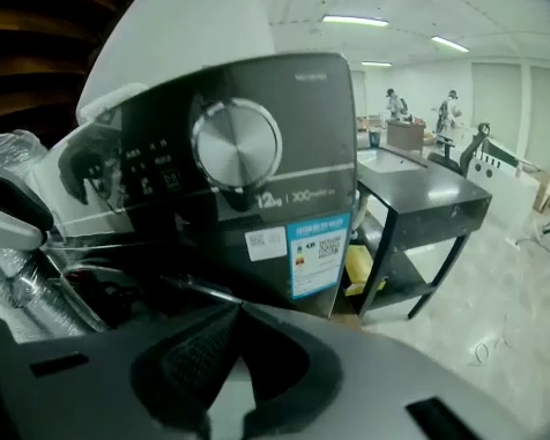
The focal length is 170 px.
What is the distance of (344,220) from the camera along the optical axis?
0.591 feet

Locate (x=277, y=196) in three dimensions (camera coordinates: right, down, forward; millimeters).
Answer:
(3, -20, 152)

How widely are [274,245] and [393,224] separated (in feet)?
1.425

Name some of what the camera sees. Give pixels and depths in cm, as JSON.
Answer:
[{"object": "blue-and-white label", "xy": [319, 256], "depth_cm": 19.6}, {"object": "silver dial", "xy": [236, 146], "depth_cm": 11.3}, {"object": "dark grey washing machine", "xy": [253, 192], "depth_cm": 14.6}]

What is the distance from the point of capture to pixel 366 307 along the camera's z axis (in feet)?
2.343

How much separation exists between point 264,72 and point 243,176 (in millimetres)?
79

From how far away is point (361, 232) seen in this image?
3.558 feet

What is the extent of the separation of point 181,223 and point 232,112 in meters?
0.109

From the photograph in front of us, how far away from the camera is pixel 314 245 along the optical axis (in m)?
0.187

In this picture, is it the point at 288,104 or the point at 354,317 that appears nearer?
the point at 288,104

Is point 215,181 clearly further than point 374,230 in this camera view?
No

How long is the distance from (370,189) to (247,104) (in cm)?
56.3

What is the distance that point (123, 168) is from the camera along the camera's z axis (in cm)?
11.5

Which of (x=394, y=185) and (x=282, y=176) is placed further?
(x=394, y=185)

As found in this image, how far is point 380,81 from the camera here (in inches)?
118.17

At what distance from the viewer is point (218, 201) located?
146 mm

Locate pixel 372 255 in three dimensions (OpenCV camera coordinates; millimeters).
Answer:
(533, 191, 906)

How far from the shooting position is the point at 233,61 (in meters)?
0.096
